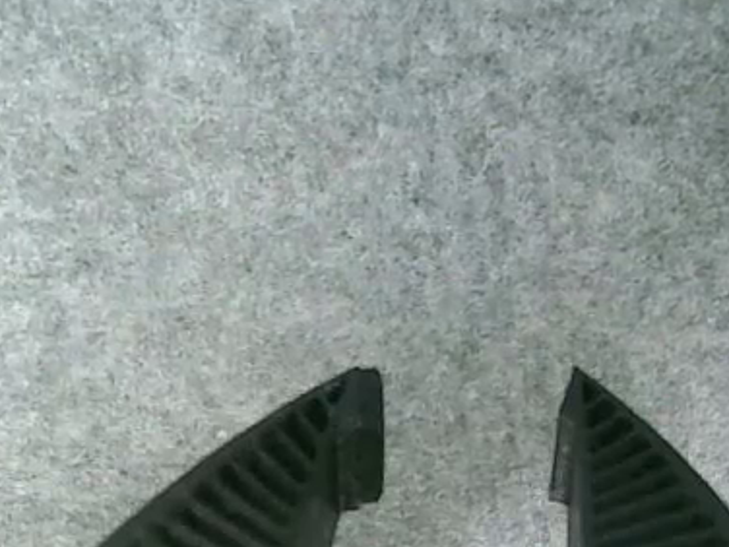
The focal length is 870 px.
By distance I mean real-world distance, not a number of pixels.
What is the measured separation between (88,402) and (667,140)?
0.167 metres

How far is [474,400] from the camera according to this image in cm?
23.6

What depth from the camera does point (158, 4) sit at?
20.0 centimetres

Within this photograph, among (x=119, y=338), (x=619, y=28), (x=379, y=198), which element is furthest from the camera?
(x=119, y=338)

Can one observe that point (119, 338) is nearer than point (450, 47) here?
No

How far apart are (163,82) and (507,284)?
96 millimetres

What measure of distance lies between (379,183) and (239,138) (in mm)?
35

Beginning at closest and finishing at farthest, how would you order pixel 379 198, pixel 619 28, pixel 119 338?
pixel 619 28
pixel 379 198
pixel 119 338

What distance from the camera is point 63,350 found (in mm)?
241

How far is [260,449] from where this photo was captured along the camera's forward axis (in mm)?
113

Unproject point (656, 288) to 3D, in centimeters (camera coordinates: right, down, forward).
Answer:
(7.4, 0.4, 21.8)

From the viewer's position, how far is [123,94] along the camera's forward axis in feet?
0.687

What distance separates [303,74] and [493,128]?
0.151 ft

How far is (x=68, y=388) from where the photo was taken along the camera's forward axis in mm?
246

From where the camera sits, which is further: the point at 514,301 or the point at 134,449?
the point at 134,449

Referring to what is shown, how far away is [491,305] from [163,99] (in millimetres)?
94

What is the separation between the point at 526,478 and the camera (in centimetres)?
24.5

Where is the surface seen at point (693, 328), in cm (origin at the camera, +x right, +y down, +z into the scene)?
(8.5, 1.4, 22.2)

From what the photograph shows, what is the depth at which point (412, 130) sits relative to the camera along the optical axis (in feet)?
0.678

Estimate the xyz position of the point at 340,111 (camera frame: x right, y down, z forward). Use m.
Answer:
(-0.006, -0.038, 0.206)

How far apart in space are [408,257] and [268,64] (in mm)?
57

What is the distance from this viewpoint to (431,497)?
0.818 feet

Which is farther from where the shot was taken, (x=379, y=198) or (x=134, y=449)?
(x=134, y=449)
